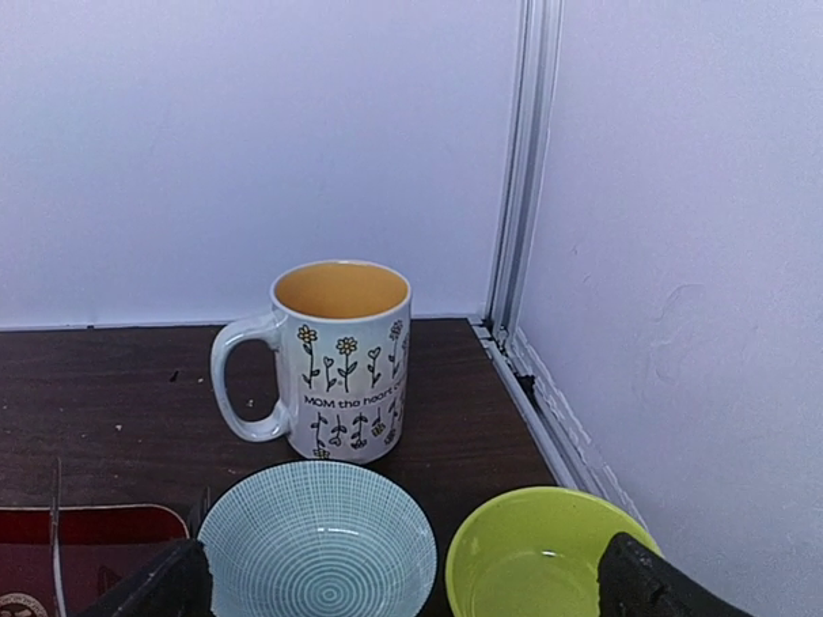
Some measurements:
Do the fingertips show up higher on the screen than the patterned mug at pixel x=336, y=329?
No.

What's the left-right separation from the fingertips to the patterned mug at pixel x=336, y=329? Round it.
Left: 3 cm.

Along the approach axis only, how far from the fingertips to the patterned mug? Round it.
Around 16 cm.

